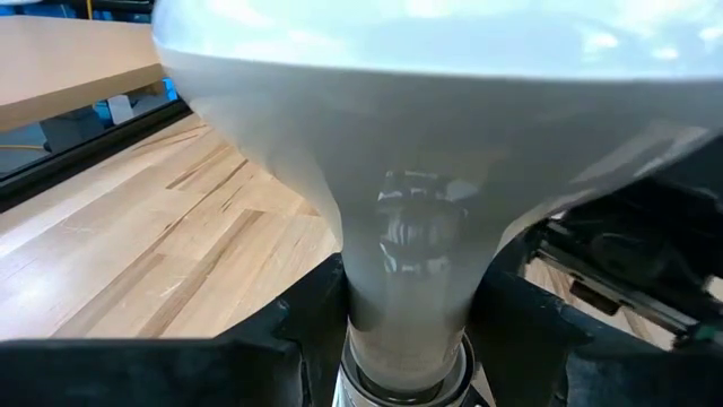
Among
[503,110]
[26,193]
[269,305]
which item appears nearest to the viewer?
[503,110]

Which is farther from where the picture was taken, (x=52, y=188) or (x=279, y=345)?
(x=52, y=188)

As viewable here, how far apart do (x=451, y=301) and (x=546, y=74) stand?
5.1cm

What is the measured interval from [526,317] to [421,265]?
2.1cm

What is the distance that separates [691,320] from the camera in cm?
12.8

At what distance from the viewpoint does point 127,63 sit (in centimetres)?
63.9

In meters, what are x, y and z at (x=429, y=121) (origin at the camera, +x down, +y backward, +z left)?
(-0.011, -0.049, -0.009)

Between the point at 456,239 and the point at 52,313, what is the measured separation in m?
0.285

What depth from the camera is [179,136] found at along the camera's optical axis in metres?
0.505

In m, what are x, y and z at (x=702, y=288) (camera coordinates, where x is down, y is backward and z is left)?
(0.029, -0.129, -0.120)

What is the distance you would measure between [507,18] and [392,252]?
4.2 centimetres

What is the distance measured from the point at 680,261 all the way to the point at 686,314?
1.9 cm

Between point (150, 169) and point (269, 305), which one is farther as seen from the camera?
point (150, 169)

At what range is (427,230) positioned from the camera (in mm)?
63

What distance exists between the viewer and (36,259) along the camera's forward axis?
0.280 meters

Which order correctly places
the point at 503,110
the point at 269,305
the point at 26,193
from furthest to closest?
1. the point at 26,193
2. the point at 269,305
3. the point at 503,110

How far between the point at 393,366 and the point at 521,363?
0.036 metres

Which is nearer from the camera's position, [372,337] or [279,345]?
[279,345]

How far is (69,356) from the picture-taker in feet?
0.118

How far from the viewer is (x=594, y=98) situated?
45 mm

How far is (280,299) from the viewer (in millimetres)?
75

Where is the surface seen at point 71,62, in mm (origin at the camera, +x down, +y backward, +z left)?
(-248, -622, 504)

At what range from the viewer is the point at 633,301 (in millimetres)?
140
